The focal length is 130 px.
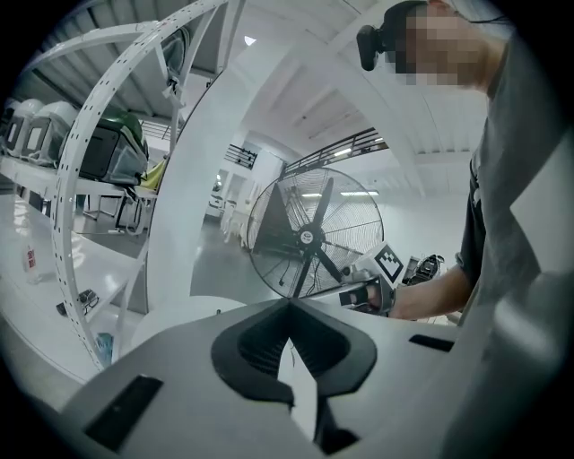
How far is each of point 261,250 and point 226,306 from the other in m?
0.39

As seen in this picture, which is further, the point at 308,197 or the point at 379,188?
the point at 379,188

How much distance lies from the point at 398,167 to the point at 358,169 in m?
0.90

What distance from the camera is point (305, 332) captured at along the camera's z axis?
0.08 metres

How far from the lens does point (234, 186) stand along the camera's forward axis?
445.6 cm

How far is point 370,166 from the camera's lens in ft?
7.66

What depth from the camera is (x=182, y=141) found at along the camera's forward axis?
1.542ft

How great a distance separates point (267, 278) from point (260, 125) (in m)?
5.99

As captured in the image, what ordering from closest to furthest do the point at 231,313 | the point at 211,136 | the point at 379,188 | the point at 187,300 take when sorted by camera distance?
the point at 231,313 → the point at 187,300 → the point at 211,136 → the point at 379,188

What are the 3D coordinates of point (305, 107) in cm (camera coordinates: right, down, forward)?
(66.1, -424.4, 368.5)

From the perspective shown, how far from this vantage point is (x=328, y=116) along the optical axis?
3680 millimetres

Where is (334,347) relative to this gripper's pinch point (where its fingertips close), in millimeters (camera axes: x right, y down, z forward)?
(18, 12, -51)

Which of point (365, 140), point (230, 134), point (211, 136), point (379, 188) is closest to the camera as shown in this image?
point (211, 136)

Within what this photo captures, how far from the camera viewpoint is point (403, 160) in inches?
64.14

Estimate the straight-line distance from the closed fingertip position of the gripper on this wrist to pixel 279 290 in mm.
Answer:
806

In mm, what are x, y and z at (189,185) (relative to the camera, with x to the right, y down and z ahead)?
(-454, -213, 542)

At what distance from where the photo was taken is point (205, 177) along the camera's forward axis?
582mm

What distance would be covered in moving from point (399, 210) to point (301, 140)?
4606mm

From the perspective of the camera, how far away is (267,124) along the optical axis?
465.1 cm

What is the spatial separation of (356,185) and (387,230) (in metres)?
3.00

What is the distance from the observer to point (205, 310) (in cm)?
43.3

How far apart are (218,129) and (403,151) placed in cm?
242.8

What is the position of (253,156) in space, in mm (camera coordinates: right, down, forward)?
(-1405, -3173, 5309)

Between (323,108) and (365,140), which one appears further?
(323,108)

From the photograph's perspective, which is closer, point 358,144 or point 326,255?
point 326,255

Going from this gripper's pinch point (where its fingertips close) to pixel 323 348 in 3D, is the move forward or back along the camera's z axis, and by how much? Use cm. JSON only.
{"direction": "back", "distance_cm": 4.4}

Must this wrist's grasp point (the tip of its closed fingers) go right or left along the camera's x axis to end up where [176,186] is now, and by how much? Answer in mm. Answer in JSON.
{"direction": "left", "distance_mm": 513}
